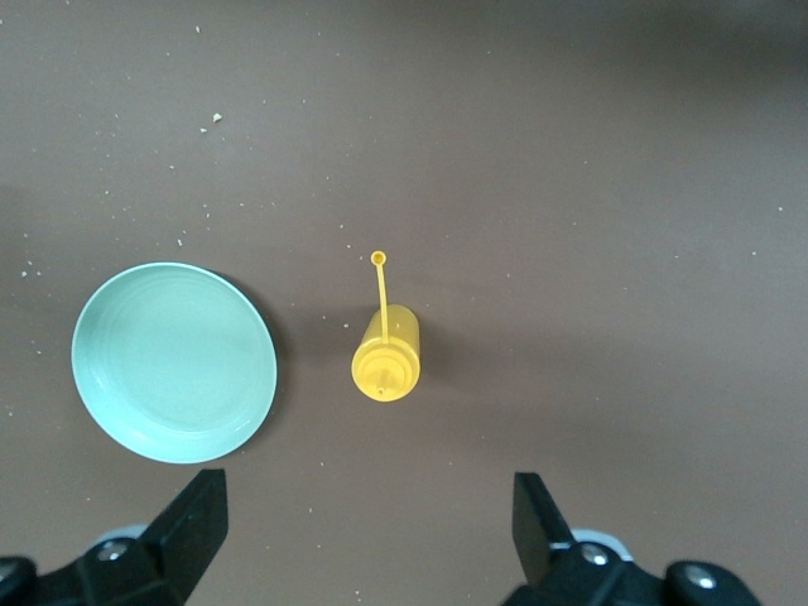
In the robot's view, is the mint-green plate at (x=174, y=365) wider than 5 inches?
=> Yes
Seen from the camera, does the mint-green plate at (x=174, y=365) have to move closer or farther to get over to the yellow squeeze bottle at (x=385, y=366)?
=> Closer
Direction check: does moving the mint-green plate at (x=174, y=365) to the yellow squeeze bottle at (x=385, y=366) mean going left or right in the image?
=> Right
